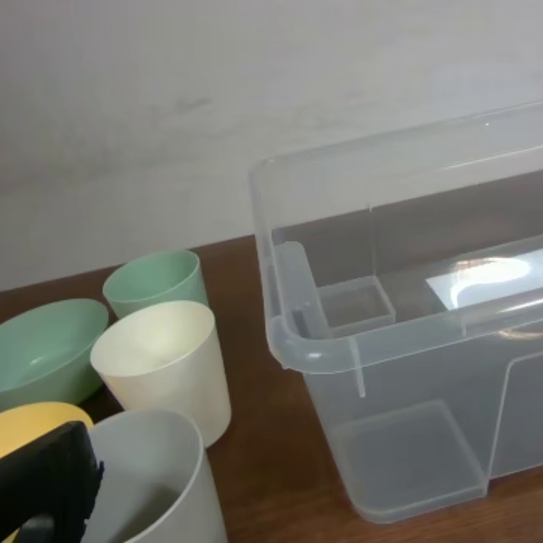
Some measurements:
**Question:** The yellow bowl near column 6, row 430 would fall on which page of a book spread, right or left, if the image is printed as-is?
**Answer:** left

**Question:** Would a gripper starting at the right edge of the image have less or more risk of hitting the yellow bowl near column 6, row 430 than one at the left edge?
**Answer:** less

